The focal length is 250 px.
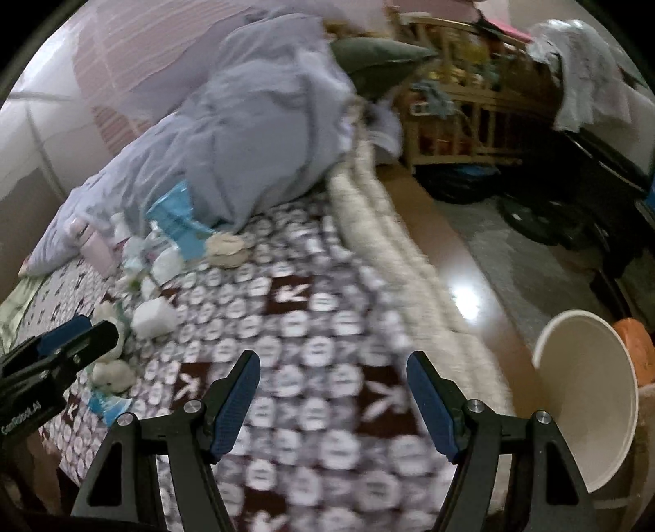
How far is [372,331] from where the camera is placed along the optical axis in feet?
0.653

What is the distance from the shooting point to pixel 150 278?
0.321 metres

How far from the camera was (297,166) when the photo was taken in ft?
0.919

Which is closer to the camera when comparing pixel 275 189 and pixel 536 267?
pixel 275 189

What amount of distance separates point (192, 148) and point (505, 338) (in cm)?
44.2

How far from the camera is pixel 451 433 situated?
64 mm

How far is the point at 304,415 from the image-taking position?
0.173 meters

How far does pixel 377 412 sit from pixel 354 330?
0.074 meters

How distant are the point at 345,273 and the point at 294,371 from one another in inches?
3.96

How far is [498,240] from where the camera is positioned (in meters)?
0.817

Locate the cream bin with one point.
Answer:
(590, 393)

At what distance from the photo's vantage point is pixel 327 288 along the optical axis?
0.258m

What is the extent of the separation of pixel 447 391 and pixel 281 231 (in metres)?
0.267

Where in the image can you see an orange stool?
(636, 332)

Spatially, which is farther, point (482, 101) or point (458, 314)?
point (482, 101)

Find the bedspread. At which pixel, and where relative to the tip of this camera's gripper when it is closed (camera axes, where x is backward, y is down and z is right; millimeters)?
(310, 327), offset (-92, -4, -18)

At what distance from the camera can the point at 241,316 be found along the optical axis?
9.97 inches

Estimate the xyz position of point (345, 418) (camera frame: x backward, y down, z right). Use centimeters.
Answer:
(-15.7, 8.7, 1.1)

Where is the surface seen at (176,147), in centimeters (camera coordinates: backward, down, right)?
(-30.3, -22.9, -24.6)

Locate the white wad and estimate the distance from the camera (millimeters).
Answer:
(153, 317), 243 millimeters

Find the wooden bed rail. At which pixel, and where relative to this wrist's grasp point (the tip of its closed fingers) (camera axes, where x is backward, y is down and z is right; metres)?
(455, 266), offset (-0.100, -0.060, 0.124)

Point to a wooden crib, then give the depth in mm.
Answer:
(455, 107), 655 mm

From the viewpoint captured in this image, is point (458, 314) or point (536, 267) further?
point (536, 267)
